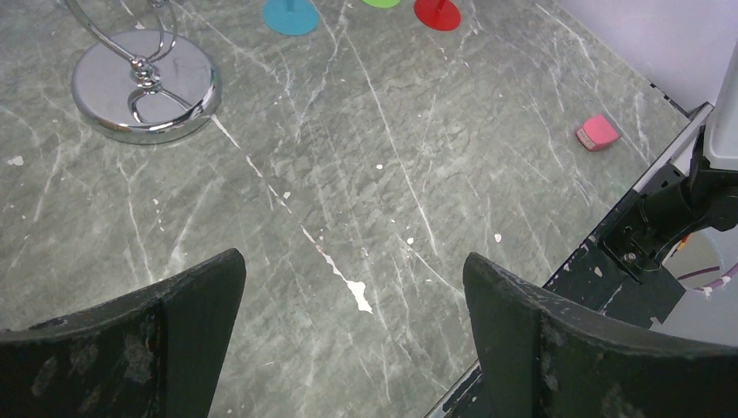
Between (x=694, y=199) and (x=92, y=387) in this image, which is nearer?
(x=92, y=387)

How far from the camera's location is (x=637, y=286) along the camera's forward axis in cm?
44.0

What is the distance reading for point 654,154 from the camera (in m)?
0.543

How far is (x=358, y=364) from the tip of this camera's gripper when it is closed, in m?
0.237

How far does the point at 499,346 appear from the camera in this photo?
108 millimetres

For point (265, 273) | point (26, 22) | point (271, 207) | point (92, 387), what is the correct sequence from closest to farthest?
point (92, 387)
point (265, 273)
point (271, 207)
point (26, 22)

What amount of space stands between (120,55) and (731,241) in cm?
77.0

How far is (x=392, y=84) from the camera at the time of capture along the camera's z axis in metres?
0.494

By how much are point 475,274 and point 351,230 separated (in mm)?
276

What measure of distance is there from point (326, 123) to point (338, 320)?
0.749 ft

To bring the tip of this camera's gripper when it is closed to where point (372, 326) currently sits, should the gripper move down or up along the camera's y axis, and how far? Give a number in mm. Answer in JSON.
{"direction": "down", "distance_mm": 95}

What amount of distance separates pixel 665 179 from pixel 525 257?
0.264 m

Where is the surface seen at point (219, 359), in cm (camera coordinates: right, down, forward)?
(-4.9, 4.9, 12.4)

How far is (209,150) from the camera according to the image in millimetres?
405

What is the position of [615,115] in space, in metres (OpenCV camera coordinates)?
(0.372, -0.144, 0.559)

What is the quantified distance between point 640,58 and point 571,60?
0.160 meters

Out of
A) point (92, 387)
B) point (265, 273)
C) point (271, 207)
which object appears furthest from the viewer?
point (271, 207)

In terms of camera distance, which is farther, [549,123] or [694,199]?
[549,123]

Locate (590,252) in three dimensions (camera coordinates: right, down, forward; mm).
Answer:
(269, 50, 450)

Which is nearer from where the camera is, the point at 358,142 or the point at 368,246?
the point at 368,246

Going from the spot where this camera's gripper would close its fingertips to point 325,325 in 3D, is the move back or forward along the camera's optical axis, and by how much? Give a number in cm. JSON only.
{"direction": "forward", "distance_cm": 20.9}

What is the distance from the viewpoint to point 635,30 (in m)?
0.629

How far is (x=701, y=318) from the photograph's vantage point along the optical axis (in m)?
0.442

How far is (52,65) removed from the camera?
408mm

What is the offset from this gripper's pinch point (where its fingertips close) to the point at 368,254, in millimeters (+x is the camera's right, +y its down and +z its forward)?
(7, 28, 245)

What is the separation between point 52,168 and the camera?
36.4cm

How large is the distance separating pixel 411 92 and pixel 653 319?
39.5cm
